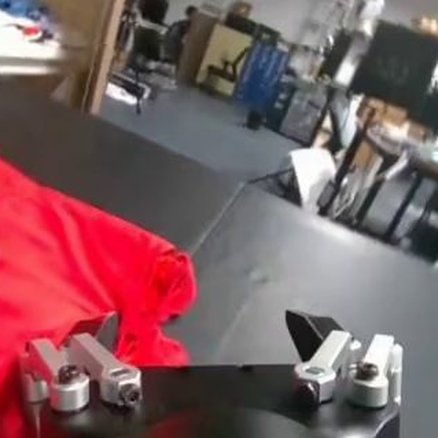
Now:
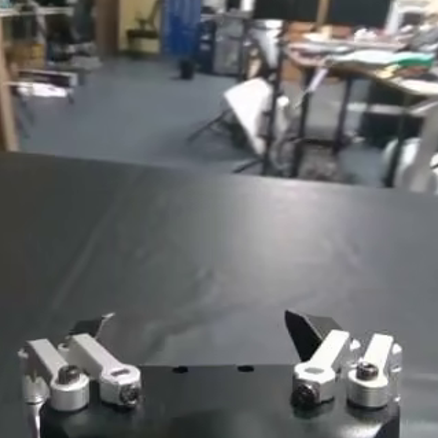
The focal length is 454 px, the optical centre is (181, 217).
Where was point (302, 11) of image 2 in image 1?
[406, 98]
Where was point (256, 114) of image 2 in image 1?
[314, 183]
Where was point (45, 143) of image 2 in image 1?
hidden
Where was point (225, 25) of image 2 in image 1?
[308, 90]
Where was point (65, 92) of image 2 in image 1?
[135, 101]
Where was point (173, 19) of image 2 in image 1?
[255, 70]
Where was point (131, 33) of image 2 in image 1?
[212, 69]
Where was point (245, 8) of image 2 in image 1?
[339, 79]
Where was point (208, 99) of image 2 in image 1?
[267, 154]
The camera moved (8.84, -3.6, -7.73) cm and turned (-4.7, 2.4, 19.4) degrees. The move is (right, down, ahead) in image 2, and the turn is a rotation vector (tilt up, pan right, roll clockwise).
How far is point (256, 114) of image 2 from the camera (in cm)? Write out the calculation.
Match in image 1: (314, 183)
Lens distortion: small
With the camera's turn undone = (314, 183) rotated by (4.7, -2.4, -19.4) degrees = (270, 107)
Shift in x = 270 - 256 = 14 px
Pixels from centre = 270 - 181 = 89 px
Depth = (focal length × move right - pixels from centre × move ahead) / shift = (454 × 8.84 - 89 × (-7.73)) / 14 = (4013.36 - (-687.97)) / 14 = 4701.33 / 14 = 335.8 cm
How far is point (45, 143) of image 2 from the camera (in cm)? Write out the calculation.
Match in image 1: hidden, so can't triangulate
Depth by eye ≈ 327.5 cm
